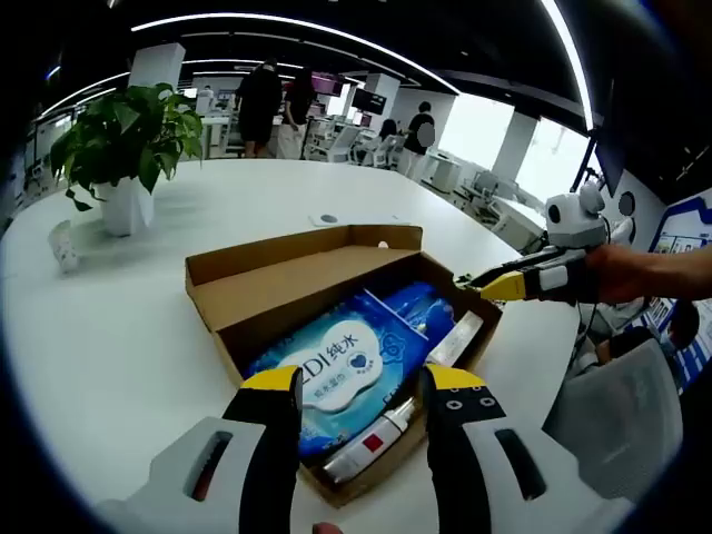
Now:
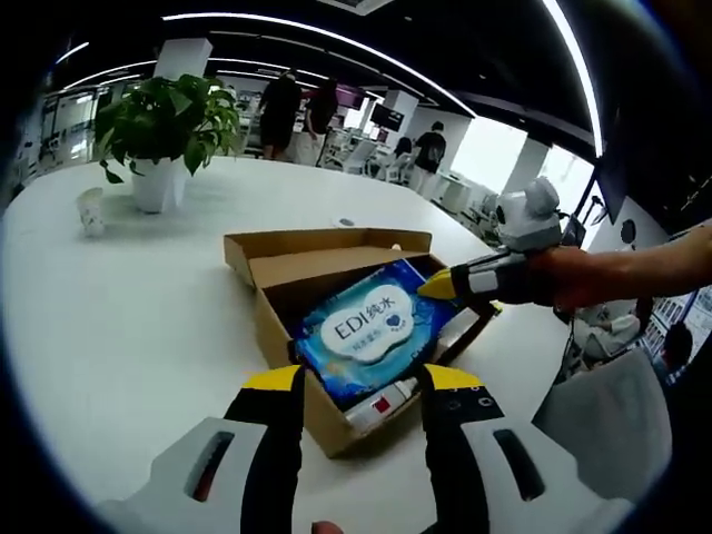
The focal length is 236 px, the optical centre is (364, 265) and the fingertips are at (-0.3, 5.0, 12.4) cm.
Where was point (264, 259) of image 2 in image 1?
[227, 280]
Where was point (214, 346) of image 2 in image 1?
[181, 379]
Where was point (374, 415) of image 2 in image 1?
[364, 454]
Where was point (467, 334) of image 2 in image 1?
[475, 339]
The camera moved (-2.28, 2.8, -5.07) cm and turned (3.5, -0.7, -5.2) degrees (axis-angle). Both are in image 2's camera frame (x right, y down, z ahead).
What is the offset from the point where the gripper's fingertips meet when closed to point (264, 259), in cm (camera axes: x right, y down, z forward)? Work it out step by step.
Same point in image 1: (227, 280)
Lens distortion: too large to triangulate
Depth ≈ 32.9 cm
Right of the camera ≈ -14.9 cm
Down from the camera ≈ -0.9 cm
From the fingertips = (right, down, depth) - fingertips = (-14.9, -0.9, 32.9) - (-0.3, 5.0, 12.4) = (-14.6, -5.9, 20.5) cm
Between the fingers? no
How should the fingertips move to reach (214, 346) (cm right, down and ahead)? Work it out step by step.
Same point in image 1: (181, 379)
Lens distortion: too large to triangulate
Depth ≈ 21.7 cm
Right of the camera ≈ -17.1 cm
Down from the camera ≈ 9.2 cm
From the fingertips = (right, down, depth) - fingertips = (-17.1, 9.2, 21.7) - (-0.3, 5.0, 12.4) = (-16.8, 4.2, 9.3) cm
Between the fingers? no
